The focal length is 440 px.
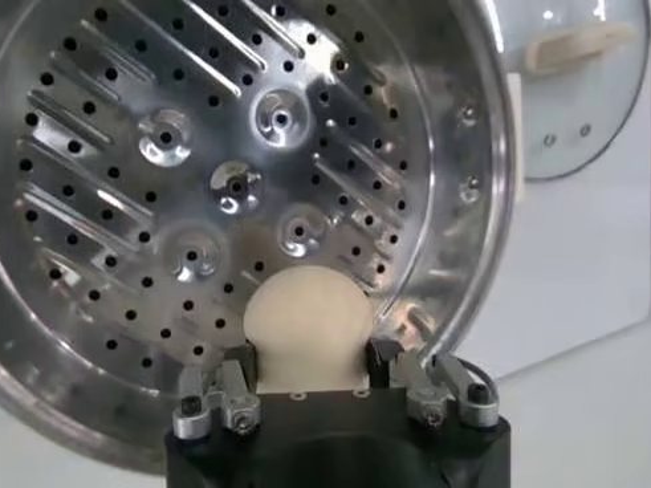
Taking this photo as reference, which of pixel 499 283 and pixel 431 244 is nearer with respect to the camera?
pixel 431 244

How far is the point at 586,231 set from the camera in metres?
0.560

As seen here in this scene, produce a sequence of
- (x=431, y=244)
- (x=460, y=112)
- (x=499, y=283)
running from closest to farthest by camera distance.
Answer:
(x=460, y=112)
(x=431, y=244)
(x=499, y=283)

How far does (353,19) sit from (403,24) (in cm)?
3.2

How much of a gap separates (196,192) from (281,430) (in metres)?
0.169

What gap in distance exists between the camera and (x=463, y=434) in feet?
0.462

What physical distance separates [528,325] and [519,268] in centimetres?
7.9

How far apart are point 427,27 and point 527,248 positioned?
1.144ft

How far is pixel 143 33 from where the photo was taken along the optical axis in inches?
9.45

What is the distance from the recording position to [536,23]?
47.7cm

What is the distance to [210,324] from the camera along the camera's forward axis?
280 millimetres

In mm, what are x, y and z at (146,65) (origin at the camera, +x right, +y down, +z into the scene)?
(-103, -102, 243)

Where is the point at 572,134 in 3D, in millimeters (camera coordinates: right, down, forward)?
(274, -122, 509)

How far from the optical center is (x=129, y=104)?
0.798 ft

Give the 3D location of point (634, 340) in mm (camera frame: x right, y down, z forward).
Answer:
(403, 126, 597)

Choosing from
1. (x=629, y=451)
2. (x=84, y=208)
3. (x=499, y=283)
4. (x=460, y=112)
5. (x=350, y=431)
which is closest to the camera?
(x=350, y=431)

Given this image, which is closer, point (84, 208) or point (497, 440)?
point (497, 440)

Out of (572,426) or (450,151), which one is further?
(572,426)

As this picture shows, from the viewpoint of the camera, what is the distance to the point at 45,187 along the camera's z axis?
23.5 cm

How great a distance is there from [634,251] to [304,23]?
55.0cm

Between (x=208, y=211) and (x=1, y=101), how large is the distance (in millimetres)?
123

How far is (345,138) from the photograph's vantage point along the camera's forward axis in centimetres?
29.6

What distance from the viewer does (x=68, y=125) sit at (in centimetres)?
23.4
